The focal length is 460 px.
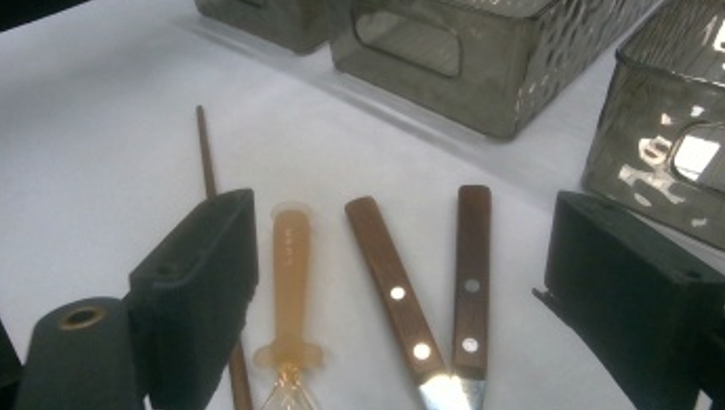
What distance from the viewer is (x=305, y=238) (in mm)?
229

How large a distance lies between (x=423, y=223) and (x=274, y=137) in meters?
0.12

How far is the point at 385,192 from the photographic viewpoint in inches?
9.87

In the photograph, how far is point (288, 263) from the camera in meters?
0.22

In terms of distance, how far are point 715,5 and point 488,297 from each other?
286mm

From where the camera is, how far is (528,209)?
23.3 cm

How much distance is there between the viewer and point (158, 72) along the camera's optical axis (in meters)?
0.36

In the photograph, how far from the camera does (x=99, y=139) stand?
309 mm

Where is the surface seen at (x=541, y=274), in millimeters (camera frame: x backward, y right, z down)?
(-208, 81, 31)

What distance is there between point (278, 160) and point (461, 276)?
13.5 centimetres

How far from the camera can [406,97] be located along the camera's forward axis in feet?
0.99

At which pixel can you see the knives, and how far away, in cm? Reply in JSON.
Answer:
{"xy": [396, 278], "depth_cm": 20.1}

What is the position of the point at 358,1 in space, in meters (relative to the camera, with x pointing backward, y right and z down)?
(-0.275, -0.003, -0.125)

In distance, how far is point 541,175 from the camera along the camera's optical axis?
0.814ft

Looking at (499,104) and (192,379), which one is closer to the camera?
(192,379)

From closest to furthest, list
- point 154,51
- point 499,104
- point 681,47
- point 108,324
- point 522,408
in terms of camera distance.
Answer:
1. point 108,324
2. point 522,408
3. point 499,104
4. point 681,47
5. point 154,51

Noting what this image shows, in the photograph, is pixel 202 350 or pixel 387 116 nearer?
pixel 202 350

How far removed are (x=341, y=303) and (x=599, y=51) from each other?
25.0 centimetres
